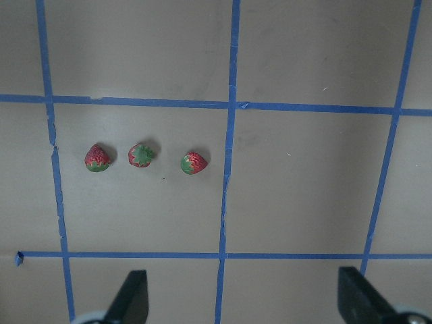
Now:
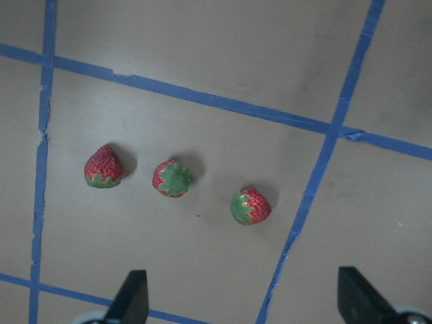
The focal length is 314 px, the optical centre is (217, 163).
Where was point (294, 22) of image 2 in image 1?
[190, 48]
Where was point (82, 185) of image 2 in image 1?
[84, 175]
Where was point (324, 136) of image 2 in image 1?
[227, 110]
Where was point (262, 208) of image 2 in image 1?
[199, 161]
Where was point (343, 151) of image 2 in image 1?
[240, 116]
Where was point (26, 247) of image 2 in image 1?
[54, 227]
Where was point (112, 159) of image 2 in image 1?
[100, 151]
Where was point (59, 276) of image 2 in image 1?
[80, 243]
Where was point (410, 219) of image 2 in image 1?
[294, 150]
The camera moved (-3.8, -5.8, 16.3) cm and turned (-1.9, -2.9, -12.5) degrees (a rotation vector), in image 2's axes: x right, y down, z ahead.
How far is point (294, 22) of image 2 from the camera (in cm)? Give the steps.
Match in image 1: (190, 48)
Lens distortion: small
With the camera's turn undone = (190, 48) rotated by (1.9, 2.9, 12.5) degrees = (233, 35)
Shift in x = 233 - 294 = -61 px
Pixels from centre = 233 - 217 = 16 px
Depth = (focal length · move right - pixels from centre · move ahead) / shift = (314 · (-3.8) - 16 · 16.3) / (-61) = (-1193.2 - 260.8) / (-61) = -1454 / (-61) = 23.8 cm
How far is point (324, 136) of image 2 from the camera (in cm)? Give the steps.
Match in image 1: (227, 110)
Lens distortion: small
With the camera's turn undone = (227, 110) rotated by (1.9, 2.9, 12.5) degrees = (255, 104)
Shift in x = 255 - 324 = -69 px
Pixels from centre = 255 - 217 = 38 px
Depth = (focal length · move right - pixels from centre · move ahead) / shift = (314 · (-3.8) - 38 · 16.3) / (-69) = (-1193.2 - 619.4) / (-69) = -1812.6 / (-69) = 26.3 cm
